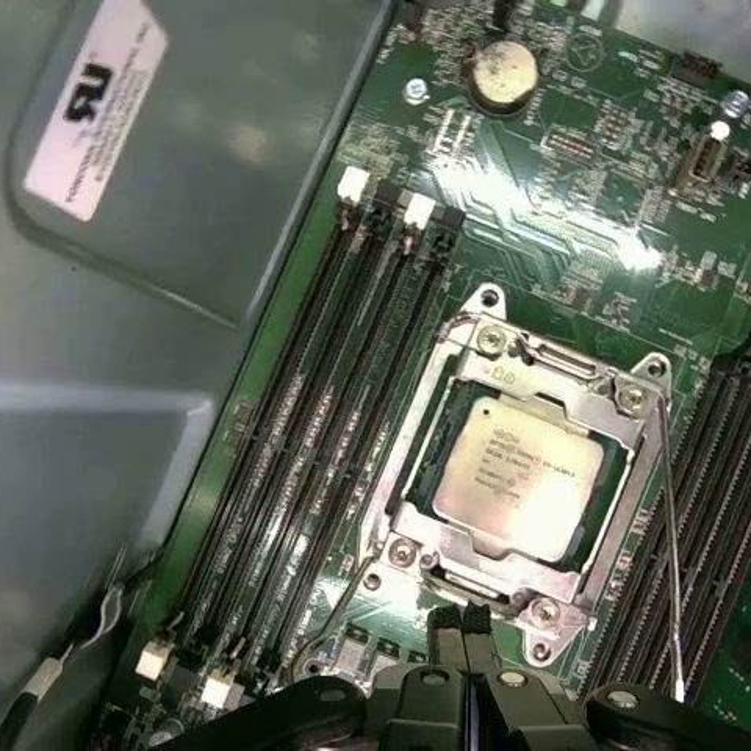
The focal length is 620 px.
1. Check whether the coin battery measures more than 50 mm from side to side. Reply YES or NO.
NO
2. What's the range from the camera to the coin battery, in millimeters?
188 mm
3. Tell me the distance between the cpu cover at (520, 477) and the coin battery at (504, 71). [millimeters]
124 mm
